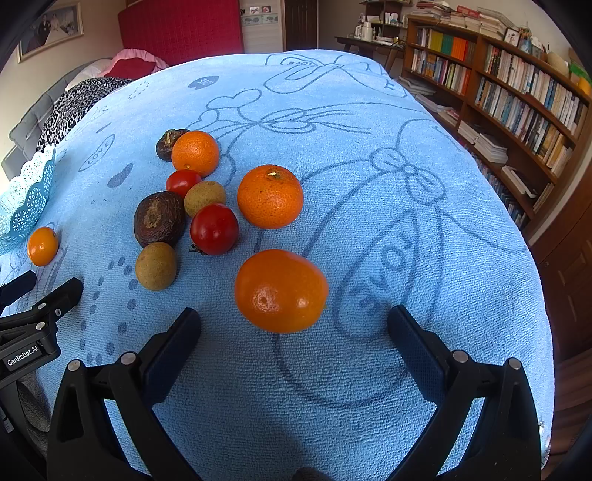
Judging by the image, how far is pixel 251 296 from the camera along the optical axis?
88 mm

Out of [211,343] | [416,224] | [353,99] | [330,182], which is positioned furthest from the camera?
[353,99]

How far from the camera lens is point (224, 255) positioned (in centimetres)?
12.9

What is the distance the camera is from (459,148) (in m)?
0.193

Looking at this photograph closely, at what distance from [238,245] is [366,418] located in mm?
115

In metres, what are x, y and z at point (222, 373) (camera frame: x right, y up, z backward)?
(-0.033, -0.060, -0.089)

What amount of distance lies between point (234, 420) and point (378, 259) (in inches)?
4.44

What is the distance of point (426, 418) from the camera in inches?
2.72

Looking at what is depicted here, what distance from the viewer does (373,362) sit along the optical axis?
0.300 ft

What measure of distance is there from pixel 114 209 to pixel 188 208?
97 millimetres

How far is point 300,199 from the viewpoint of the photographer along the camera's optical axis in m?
0.128

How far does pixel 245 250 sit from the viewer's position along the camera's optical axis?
0.130 meters

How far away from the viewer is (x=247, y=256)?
12.8 cm

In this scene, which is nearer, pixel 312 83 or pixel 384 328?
pixel 384 328

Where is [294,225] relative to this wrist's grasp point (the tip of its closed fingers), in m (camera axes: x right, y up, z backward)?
(-0.001, 0.048, -0.011)

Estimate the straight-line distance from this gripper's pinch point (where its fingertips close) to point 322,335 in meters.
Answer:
0.031

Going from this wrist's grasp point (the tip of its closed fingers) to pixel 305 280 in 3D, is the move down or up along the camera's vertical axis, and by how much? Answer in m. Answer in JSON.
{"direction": "up", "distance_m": 0.022}

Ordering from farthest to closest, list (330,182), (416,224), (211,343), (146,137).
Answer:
(146,137), (330,182), (416,224), (211,343)

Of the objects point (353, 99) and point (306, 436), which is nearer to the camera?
point (306, 436)

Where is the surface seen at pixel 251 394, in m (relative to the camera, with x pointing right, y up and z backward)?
(-0.019, -0.067, -0.084)

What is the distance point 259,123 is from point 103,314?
221mm

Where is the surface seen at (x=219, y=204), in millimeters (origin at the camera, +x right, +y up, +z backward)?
(-42, 22, -122)

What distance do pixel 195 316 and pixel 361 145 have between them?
18.9 centimetres

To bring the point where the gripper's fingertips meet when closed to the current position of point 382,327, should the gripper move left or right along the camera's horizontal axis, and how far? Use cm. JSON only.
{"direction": "right", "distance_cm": 4.3}

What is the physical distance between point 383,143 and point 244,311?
0.632 ft

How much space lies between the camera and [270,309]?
0.281 ft

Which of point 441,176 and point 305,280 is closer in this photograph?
point 305,280
